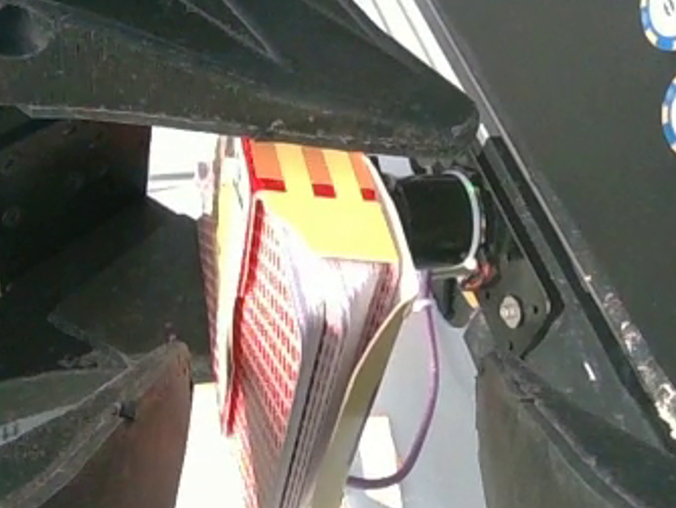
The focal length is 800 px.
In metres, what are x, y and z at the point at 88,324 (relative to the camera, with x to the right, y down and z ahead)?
(-0.057, 0.016, 0.182)

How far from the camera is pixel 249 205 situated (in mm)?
130

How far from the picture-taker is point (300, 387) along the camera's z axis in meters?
0.121

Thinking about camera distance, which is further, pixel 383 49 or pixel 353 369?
pixel 383 49

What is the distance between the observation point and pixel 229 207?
15.0 centimetres

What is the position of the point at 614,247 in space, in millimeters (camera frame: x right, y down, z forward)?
(141, -3, 405)

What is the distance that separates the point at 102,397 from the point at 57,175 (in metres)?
0.087

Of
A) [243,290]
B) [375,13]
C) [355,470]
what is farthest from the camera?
[355,470]

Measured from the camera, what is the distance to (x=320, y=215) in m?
0.123

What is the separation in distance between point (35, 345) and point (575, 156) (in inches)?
12.86

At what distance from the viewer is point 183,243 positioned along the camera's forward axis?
207 millimetres

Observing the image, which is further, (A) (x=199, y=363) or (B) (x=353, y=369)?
(A) (x=199, y=363)

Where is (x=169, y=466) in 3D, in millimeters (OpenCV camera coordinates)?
(-27, 34, 127)

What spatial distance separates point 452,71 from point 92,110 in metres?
0.453

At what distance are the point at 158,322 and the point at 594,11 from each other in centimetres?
30.9

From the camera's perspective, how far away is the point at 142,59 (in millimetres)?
123

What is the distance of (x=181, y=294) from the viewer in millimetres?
194

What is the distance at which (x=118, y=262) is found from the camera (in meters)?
0.198

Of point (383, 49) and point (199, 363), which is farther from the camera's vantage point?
point (199, 363)

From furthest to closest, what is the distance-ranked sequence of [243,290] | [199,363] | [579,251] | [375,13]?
[375,13] → [579,251] → [199,363] → [243,290]

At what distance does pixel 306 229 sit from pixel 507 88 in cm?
39.6

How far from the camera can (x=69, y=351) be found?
17.7 centimetres

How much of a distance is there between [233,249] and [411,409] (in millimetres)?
547
